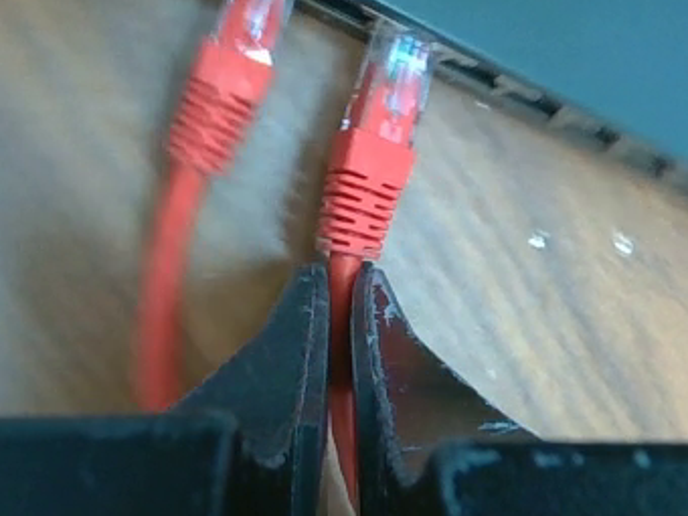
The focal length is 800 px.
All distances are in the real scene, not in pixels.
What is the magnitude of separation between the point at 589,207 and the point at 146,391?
0.335 feet

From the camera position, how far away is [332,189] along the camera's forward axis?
14.4cm

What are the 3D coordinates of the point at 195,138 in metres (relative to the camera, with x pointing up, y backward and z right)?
(0.022, -0.143, -0.027)

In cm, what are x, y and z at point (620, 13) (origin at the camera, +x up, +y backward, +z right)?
(4.7, -14.8, 5.3)

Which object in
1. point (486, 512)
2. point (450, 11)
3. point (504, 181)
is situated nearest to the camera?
point (486, 512)

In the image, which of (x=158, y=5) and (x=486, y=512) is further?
(x=158, y=5)

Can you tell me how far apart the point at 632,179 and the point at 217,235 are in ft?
0.310

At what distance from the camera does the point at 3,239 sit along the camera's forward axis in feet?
0.473

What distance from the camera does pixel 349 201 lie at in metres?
0.143

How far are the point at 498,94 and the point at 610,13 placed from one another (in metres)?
0.027

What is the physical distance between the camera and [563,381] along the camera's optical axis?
179 millimetres

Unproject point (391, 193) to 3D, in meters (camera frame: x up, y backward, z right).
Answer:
(0.012, -0.146, 0.009)

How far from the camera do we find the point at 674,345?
0.187 meters

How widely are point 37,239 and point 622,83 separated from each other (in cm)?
11.4

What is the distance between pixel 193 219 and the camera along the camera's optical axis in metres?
0.153

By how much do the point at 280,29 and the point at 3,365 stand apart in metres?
0.079

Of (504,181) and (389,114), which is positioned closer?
(389,114)

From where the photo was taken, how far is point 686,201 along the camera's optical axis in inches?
7.26

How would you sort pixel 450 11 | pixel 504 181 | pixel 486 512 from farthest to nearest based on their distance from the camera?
pixel 504 181 → pixel 450 11 → pixel 486 512

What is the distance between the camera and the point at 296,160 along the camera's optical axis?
0.158 metres

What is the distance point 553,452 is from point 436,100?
13.7 cm

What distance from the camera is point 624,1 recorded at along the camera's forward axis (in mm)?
147
